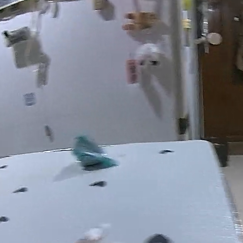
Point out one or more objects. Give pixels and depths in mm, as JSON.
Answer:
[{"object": "door", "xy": [237, 67], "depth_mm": 3090}, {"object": "tabletop", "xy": [0, 206], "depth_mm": 462}]

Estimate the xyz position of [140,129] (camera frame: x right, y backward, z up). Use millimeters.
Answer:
(82, -1261, -36)

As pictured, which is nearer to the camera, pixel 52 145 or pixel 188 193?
pixel 188 193

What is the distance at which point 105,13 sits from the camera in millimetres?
1202

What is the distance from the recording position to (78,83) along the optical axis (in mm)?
1283

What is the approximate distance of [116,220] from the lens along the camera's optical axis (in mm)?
359

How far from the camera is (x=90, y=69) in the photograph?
4.131ft

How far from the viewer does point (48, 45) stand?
1.281 m

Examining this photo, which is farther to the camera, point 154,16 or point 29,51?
point 29,51

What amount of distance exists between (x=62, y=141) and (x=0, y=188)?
796 millimetres

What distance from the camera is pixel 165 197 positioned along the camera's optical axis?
404mm

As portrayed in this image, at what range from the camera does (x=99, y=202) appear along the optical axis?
16.47 inches

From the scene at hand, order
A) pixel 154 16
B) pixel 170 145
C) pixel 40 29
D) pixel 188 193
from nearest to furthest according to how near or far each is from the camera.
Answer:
pixel 188 193 < pixel 170 145 < pixel 154 16 < pixel 40 29

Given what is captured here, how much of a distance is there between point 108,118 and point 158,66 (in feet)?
1.011

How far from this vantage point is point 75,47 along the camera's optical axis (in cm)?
125.7

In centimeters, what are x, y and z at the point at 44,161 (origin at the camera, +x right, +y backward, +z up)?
(-19.3, -69.2, -8.9)

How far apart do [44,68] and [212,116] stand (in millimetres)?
2382

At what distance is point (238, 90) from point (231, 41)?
1.959 ft
